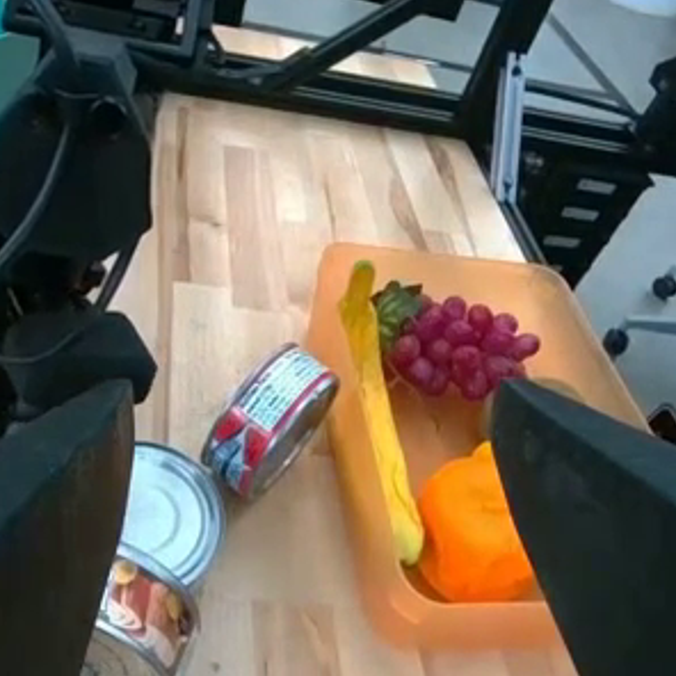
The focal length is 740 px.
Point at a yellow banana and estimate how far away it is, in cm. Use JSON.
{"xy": [359, 316], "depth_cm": 46.0}
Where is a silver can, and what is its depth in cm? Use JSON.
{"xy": [282, 398], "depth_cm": 38.1}
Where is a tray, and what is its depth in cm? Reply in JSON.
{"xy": [521, 288], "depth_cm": 53.8}
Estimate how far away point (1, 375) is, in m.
0.390
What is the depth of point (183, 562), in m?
0.351
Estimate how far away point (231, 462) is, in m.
0.381
